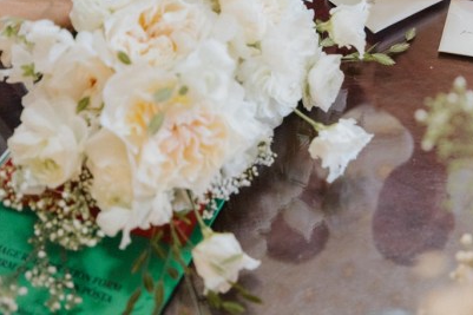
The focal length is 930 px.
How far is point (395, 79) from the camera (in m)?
1.182
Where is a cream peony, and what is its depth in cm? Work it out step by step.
Pixel: (165, 131)
Edge pixels: (113, 76), (211, 179)
Size in pixels = √((211 - 113)² + (179 - 76)²) = 142 px
Real size ≈ 14.0 cm
Distance = focal length × real size / size in pixels = 930 × 14.0 / 142 = 91.7 cm
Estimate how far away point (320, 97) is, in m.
1.070
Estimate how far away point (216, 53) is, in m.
0.932
